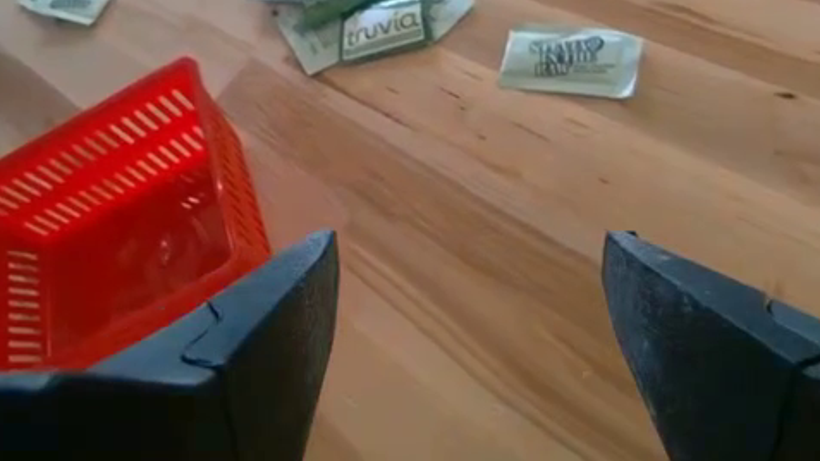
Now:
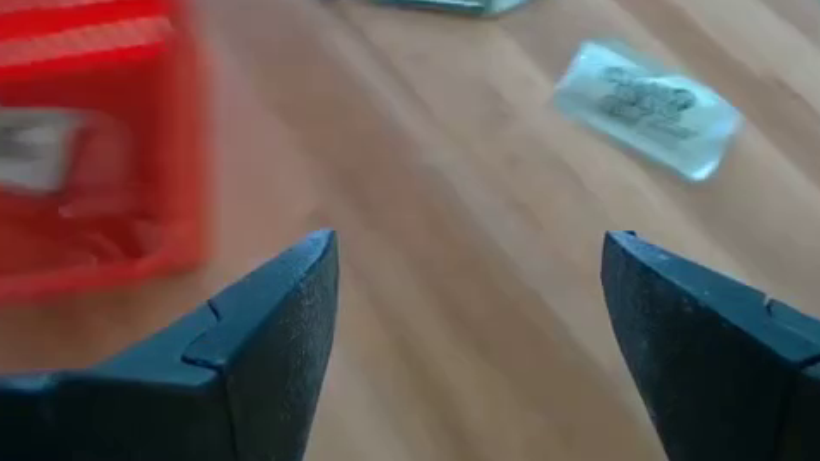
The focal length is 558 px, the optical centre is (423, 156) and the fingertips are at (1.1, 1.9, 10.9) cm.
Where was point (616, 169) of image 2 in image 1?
[560, 113]
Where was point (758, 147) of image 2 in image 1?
[665, 55]
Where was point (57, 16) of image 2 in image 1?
[129, 150]
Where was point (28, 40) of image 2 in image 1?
[113, 176]
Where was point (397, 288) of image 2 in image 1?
[423, 256]
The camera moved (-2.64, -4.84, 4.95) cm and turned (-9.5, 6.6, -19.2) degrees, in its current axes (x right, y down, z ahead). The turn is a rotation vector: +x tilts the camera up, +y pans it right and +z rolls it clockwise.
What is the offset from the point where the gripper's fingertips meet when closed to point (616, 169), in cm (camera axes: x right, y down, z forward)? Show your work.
Same point in image 1: (560, 113)
Lens distortion: small
With the camera's turn undone = (560, 113) rotated by (9.5, -6.6, 19.2) degrees = (518, 59)
Shift in y = 59 - 169 = -110 px
Pixels from centre = 59 - 156 = -97 px
Depth = (focal length * move down - pixels from centre * move ahead) / shift = (558 * (-4.84) - (-97) * 4.95) / (-110) = (-2700.72 - (-480.15)) / (-110) = -2220.57 / (-110) = 20.2 cm
Right of the camera = (x - centre x) * depth / focal length = (616 - 423) * 20.2 / 558 = 7.0 cm
Down from the camera = (y - centre y) * depth / focal length = (169 - 156) * 20.2 / 558 = 0.5 cm
Offset = (right, down, depth) - fingertips = (7.0, 0.5, 20.2) - (1.1, 1.9, 10.9) = (5.9, -1.4, 9.3) cm
Would closing now pinch that exact spot? no
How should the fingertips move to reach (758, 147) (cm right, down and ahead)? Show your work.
Same point in image 1: (665, 55)
Lens distortion: small
With the camera's turn undone = (665, 55) rotated by (9.5, -6.6, 19.2) degrees = (634, 40)
Shift in x = 634 - 758 = -124 px
Pixels from centre = 634 - 423 = 211 px
Depth = (focal length * move right - pixels from centre * move ahead) / shift = (558 * (-2.64) - 211 * 4.95) / (-124) = (-1473.12 - 1044.45) / (-124) = -2517.57 / (-124) = 20.3 cm
Right of the camera: about 12.4 cm
Down from the camera: about -0.3 cm
Offset = (right, down, depth) - fingertips = (12.4, -0.3, 20.3) - (1.1, 1.9, 10.9) = (11.3, -2.2, 9.4) cm
Would closing now pinch that exact spot? no
